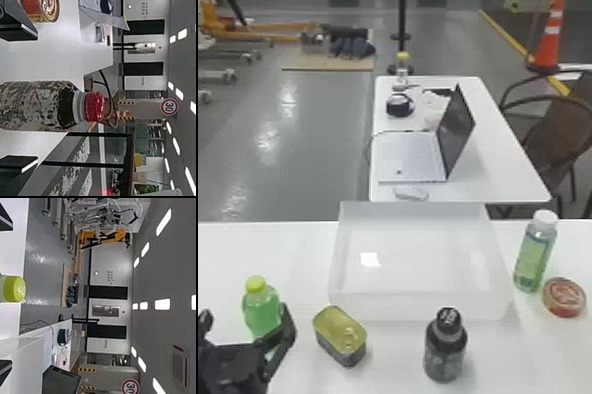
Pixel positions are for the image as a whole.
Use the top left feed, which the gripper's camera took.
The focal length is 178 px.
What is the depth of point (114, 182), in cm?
530.4
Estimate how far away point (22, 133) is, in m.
0.278
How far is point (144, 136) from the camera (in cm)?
821.5
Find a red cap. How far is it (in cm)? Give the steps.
Pixel: (94, 106)
Edges: (93, 121), (95, 91)
Apparent span = √((95 − 93)² + (121 − 91)²) = 30 px
Physical span ≈ 3.7 cm
Depth = focal length × physical span / apparent span = 178 × 3.7 / 30 = 22.0 cm
